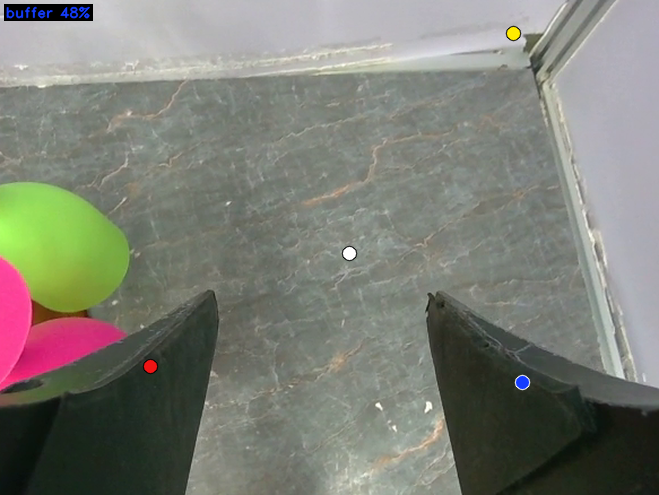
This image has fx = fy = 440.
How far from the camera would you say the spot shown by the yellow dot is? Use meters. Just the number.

0.548

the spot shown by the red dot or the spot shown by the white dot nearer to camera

spot shown by the red dot

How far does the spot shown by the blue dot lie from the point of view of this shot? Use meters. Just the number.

0.079

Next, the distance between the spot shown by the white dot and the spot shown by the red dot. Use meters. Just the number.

0.376

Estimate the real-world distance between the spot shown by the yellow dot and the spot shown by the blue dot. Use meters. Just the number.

0.584

